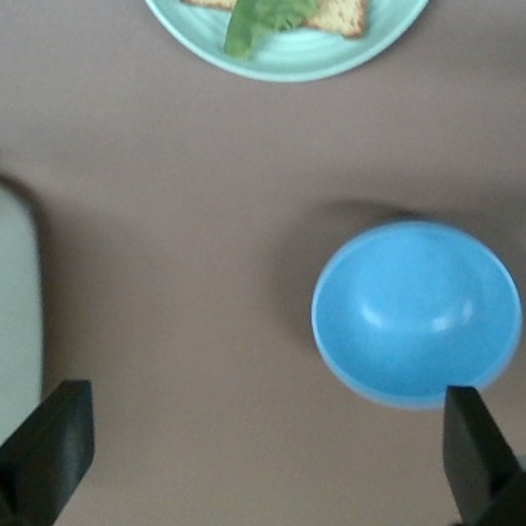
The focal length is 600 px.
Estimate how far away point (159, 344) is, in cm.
48.0
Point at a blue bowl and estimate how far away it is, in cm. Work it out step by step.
Pixel: (417, 307)
Opposite edges: (312, 314), (520, 314)
Apparent size = 520 - 312 = 208 px
Actual size: about 13.8 cm
Depth = focal length * actual size / apparent size = 600 * 13.8 / 208 = 39.8 cm
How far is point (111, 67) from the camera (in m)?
0.410
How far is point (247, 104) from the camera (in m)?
0.410
